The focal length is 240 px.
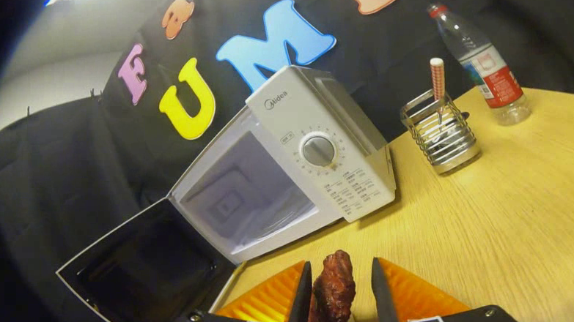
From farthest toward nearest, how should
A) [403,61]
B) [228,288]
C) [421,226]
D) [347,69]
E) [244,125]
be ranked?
[347,69]
[403,61]
[228,288]
[244,125]
[421,226]

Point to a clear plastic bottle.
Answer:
[483,67]

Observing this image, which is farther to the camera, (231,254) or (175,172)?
(175,172)

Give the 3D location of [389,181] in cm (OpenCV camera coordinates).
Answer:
(13.4, 3.2, 29.5)

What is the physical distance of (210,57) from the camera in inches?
31.65

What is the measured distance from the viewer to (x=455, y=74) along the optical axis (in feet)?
1.67

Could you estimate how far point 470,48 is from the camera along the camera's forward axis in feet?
0.67

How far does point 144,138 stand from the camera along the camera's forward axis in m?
1.04

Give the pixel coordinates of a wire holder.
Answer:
[443, 133]

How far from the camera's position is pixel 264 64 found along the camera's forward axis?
0.73m

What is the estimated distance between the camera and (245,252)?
44.0 centimetres

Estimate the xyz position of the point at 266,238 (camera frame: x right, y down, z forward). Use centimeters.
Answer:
(-4.1, 15.4, 40.4)

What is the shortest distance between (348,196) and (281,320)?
0.795ft

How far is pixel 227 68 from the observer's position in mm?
788

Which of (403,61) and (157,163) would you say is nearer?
(403,61)

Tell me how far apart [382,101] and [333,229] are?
18.04 inches

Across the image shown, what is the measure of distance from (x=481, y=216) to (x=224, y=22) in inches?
38.57

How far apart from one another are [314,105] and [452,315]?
25.7 cm

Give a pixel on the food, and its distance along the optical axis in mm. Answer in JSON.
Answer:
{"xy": [330, 301], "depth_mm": 112}

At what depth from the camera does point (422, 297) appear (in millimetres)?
78

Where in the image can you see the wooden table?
[560, 217]
